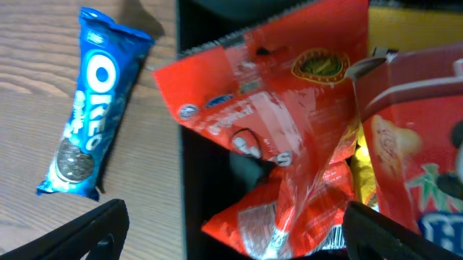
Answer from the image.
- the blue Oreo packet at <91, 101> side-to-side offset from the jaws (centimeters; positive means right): -11.6
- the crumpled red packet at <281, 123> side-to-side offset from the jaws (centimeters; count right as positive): 2.2
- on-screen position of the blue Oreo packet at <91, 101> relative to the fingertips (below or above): above
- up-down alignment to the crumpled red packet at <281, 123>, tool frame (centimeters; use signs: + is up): 2.9
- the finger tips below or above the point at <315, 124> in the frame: below
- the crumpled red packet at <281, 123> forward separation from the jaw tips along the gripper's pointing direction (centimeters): 2.3
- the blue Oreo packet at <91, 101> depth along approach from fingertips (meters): 0.112
